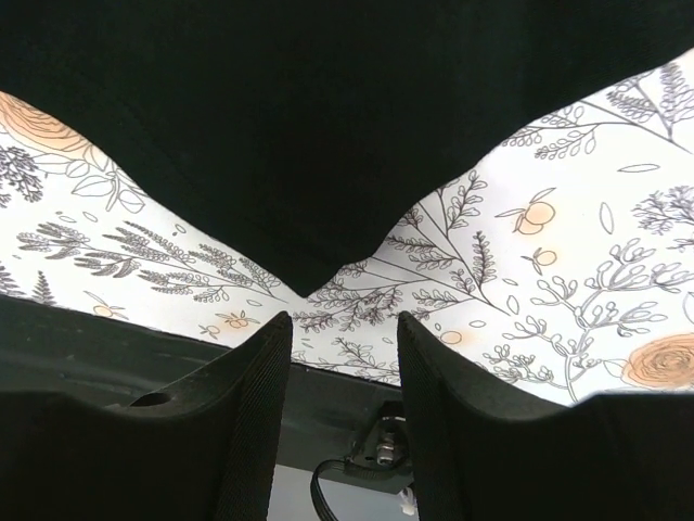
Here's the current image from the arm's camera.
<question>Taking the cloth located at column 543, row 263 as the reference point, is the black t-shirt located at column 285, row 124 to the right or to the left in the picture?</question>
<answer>Left.</answer>
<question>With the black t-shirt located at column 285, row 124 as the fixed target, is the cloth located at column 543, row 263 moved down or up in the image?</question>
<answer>Up.</answer>
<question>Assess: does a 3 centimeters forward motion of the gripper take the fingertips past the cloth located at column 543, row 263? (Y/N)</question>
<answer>Y.</answer>
